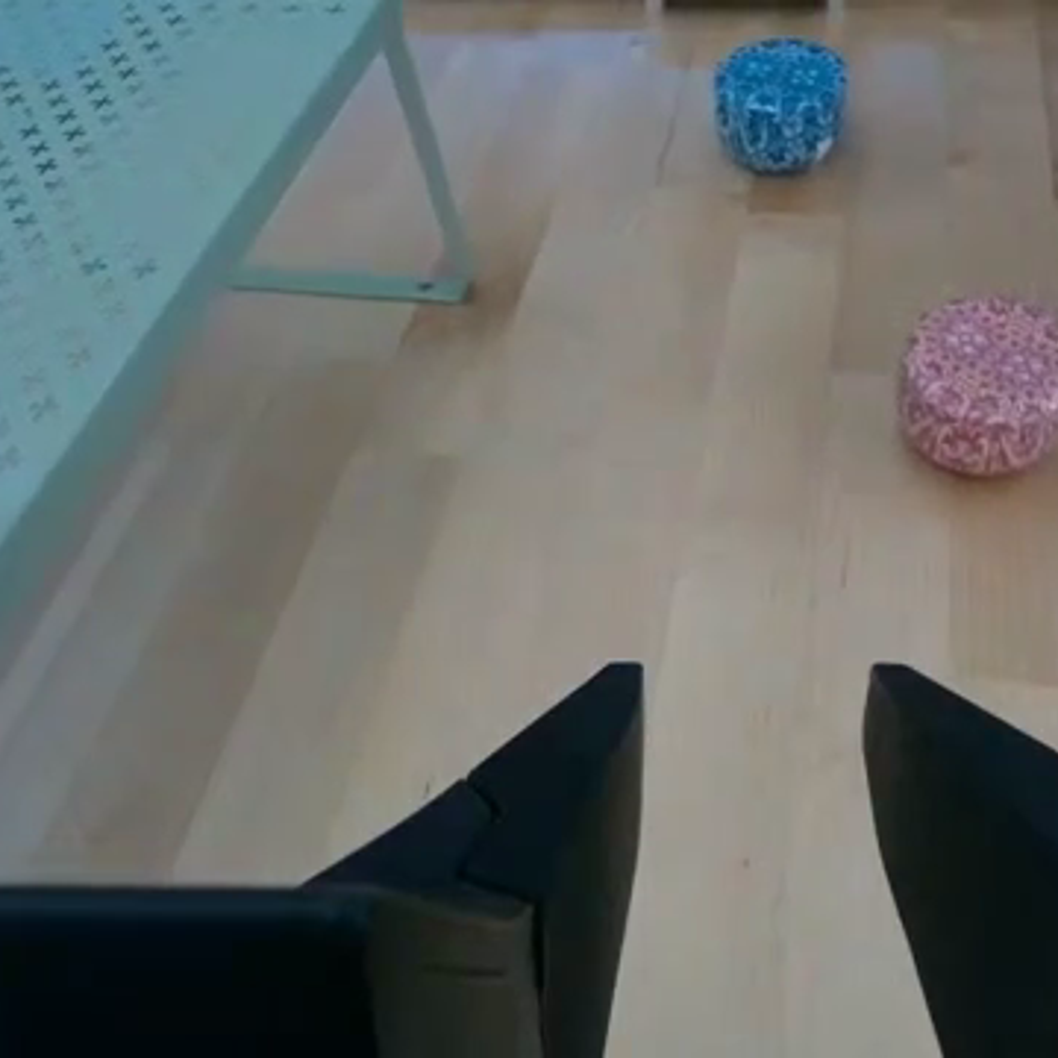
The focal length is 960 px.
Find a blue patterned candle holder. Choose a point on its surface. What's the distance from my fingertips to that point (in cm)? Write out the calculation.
Where the fingertips would meet: pixel (752, 704), depth ≈ 11.0 cm
Blue patterned candle holder: pixel (783, 74), depth ≈ 45.0 cm
Forward = object depth − fingertip depth = 45.0 − 11.0 = 34.0 cm
Right of the fingertips ≈ 4.7 cm
Down from the fingertips ≈ -23.9 cm
Straight-line distance = √(forward² + right² + down²) = √(34.0² + 4.7² + (-23.9)²) = 41.8 cm
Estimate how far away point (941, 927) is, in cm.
8.3
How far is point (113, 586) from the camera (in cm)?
36.1
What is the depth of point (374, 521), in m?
0.37
